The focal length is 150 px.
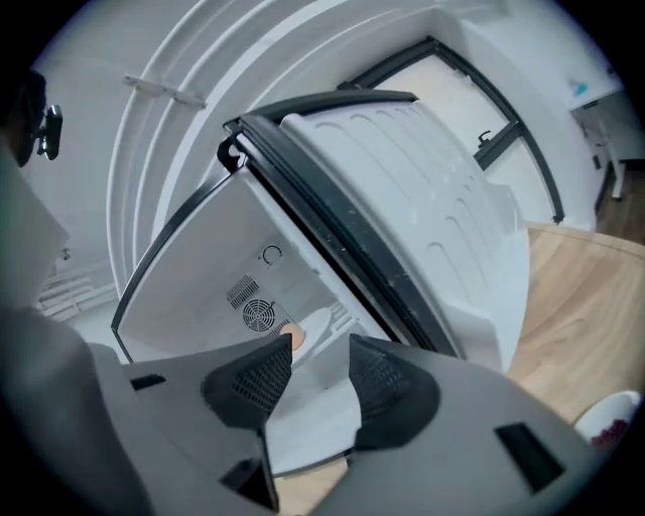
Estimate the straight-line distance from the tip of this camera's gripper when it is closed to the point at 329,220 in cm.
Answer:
8.4

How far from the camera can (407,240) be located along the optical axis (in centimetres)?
11.5

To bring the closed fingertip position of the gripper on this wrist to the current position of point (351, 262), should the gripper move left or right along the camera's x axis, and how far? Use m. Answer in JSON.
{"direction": "right", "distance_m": 0.030}

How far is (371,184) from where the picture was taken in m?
0.136

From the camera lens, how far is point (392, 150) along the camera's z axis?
0.154m

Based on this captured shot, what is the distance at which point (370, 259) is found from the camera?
110 mm

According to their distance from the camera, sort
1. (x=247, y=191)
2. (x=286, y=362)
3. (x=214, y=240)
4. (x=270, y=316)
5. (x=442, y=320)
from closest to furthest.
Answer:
1. (x=286, y=362)
2. (x=442, y=320)
3. (x=247, y=191)
4. (x=214, y=240)
5. (x=270, y=316)

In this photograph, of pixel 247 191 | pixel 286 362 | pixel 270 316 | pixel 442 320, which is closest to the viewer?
pixel 286 362

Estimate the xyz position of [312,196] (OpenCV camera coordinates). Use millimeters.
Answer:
(-7, -49, 110)

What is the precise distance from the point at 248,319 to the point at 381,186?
0.387 metres

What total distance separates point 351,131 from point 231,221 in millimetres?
203

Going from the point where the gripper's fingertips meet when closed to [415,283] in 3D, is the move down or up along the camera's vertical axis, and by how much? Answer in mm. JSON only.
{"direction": "up", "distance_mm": 34}

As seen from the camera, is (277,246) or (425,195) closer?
(425,195)

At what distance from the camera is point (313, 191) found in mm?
107

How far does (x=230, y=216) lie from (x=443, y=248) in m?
0.282

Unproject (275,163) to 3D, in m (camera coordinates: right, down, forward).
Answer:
(-0.038, -0.080, 0.110)

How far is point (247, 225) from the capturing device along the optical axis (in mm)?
250

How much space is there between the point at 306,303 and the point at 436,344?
0.286 metres

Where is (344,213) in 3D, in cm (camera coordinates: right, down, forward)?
(1.6, -3.5, 10.8)

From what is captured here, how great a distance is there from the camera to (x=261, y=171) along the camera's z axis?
0.125 meters

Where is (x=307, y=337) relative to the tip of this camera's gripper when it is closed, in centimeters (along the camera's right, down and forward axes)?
(-1.7, 7.6, 13.5)

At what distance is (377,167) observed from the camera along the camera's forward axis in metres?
0.142

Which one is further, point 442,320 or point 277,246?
point 277,246

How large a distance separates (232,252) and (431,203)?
0.353 m

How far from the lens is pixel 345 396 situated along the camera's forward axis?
26.4cm

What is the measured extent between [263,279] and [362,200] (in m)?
0.313
